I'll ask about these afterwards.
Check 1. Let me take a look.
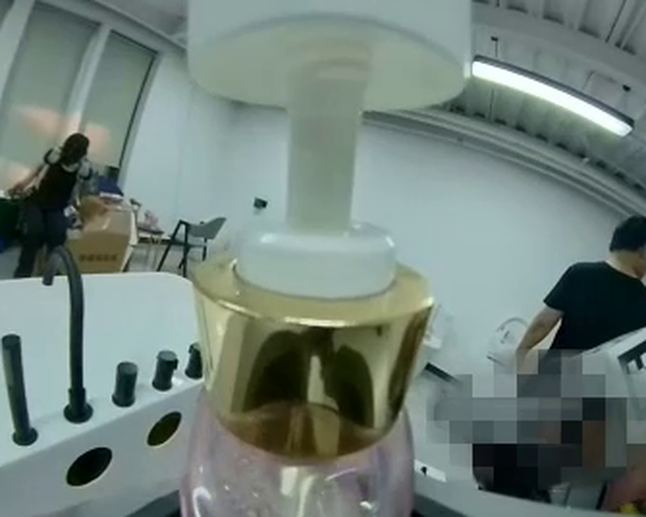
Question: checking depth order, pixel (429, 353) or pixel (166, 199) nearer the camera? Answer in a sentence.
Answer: Between pixel (429, 353) and pixel (166, 199), the one closer to the camera is pixel (429, 353).

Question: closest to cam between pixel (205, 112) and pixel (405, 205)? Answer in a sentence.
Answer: In the depth comparison of pixel (205, 112) and pixel (405, 205), the closer one is pixel (405, 205).

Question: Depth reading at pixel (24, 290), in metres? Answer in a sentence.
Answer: Pixel (24, 290) appears at a camera distance of 0.65 m.

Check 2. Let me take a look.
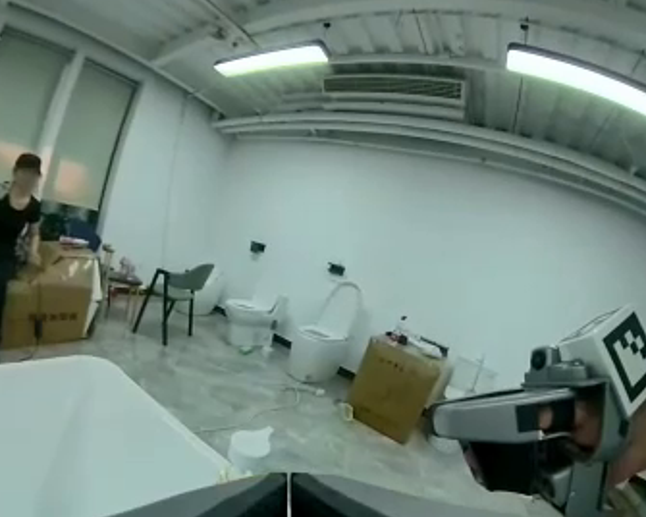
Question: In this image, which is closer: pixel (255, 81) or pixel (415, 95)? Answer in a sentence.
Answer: Pixel (255, 81) and pixel (415, 95) differ in depth, and the closer of them is pixel (415, 95).

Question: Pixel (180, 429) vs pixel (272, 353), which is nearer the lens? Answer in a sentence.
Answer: In this photo, of pixel (180, 429) and pixel (272, 353), the one closer to the camera is pixel (180, 429).

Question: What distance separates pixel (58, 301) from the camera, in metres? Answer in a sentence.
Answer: Pixel (58, 301) is at a depth of 1.46 m.

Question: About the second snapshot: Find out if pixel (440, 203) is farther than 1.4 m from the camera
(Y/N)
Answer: Y

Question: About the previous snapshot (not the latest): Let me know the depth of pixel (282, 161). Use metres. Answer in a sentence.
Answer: Seen from the camera, pixel (282, 161) lies at a depth of 4.15 m.

